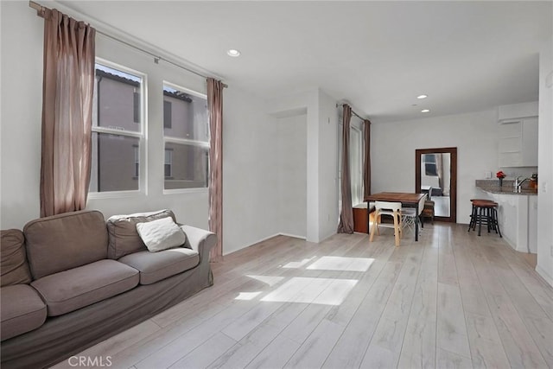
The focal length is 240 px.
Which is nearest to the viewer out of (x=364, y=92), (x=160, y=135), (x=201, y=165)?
(x=160, y=135)

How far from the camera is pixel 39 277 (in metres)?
1.83

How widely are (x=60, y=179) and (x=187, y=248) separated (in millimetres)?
1266

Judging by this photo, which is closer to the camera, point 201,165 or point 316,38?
point 316,38

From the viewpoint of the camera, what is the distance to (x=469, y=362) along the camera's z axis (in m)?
1.54

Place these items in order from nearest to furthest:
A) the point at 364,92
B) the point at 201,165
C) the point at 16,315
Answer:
the point at 16,315
the point at 201,165
the point at 364,92

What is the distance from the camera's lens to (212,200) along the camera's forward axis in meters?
3.45

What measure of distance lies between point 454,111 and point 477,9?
4.21 m

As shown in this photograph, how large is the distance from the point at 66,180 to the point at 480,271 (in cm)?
453

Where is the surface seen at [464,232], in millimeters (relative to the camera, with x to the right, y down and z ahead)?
(3897, 985, 5078)

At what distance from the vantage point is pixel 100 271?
6.20 ft

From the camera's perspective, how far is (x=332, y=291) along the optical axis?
8.20 ft

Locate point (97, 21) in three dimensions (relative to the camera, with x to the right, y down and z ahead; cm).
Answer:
(-170, -154, 232)

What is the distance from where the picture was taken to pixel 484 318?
200cm

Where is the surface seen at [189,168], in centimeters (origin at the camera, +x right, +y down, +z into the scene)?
(-123, -23, 346)

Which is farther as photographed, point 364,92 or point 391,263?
point 364,92

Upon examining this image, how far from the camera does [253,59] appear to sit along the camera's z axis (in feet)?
10.1

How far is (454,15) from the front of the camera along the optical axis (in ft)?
7.41

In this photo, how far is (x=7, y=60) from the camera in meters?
1.93

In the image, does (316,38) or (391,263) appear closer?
(316,38)

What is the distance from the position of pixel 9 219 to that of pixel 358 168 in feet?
20.6

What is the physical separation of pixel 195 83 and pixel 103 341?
301 centimetres

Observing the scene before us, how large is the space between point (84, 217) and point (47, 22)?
5.50ft
